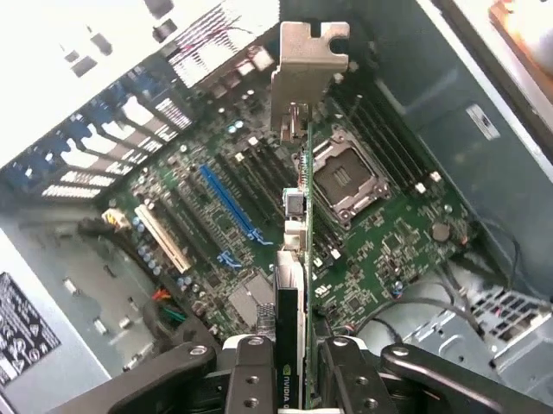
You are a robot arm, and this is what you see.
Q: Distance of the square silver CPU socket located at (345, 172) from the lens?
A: 374 millimetres.
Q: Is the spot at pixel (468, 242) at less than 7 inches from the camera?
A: No.
